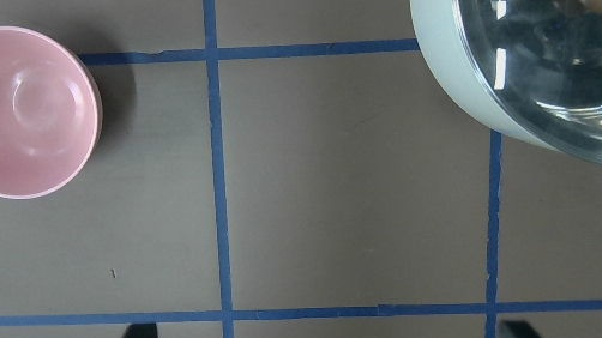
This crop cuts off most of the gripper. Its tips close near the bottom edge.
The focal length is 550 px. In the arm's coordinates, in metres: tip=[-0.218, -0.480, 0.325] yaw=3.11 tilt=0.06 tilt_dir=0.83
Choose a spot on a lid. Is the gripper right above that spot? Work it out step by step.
Lid: at (564, 41)
Spot straight below the gripper: (311, 145)
Offset right in the image ≈ 0.189 m
Offset up in the image ≈ 0.088 m
Image right, in the arm's axes = (cos(yaw), sin(yaw)) = (cos(3.11), sin(3.11)) = (-1.000, 0.032)
Image up, in the arm's axes = (-sin(yaw), cos(yaw)) = (-0.032, -1.000)
Move = offset right × image right + offset up × image up = 0.189 × (-1.000, 0.032) + 0.088 × (-0.032, -1.000) = (-0.192, -0.082) m
Goal = tip + move = (-0.218, -0.480) + (-0.192, -0.082) = (-0.410, -0.562) m
Distance to move = √((-0.192)² + (-0.082)²) = 0.209 m
Lined up (within 0.02 m)? 0.209 ≥ 0.02, so no
